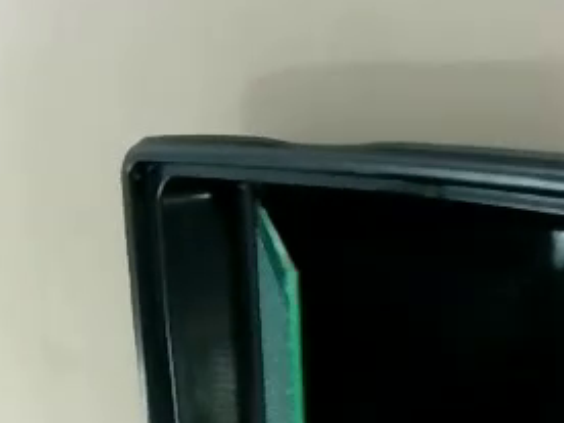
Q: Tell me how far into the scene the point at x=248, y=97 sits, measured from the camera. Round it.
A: Roughly 19 centimeters.
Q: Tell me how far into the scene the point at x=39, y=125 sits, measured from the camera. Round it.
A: Roughly 27 centimeters.
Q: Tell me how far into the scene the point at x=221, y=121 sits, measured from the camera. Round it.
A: Roughly 20 centimeters.
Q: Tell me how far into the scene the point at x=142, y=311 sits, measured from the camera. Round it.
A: Roughly 18 centimeters.
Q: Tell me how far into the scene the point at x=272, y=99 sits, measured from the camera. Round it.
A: Roughly 18 centimeters.
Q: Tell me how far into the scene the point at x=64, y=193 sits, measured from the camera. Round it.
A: Roughly 26 centimeters.
